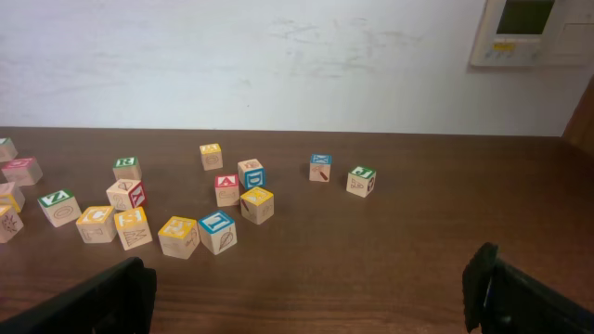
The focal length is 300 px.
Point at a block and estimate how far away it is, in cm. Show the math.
Position in the image: (178, 233)
Edge pixels: (159, 233), (200, 241)
Span in the image = sqrt((200 - 159)^2 + (241 - 233)^2) = 42 px
Actual span ≈ 4.4 cm
Depth = focal length * actual span / span in the image = 300 * 4.4 / 42 = 31.4 cm
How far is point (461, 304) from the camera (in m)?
0.28
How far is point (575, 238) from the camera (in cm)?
36.2
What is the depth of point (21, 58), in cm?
56.2
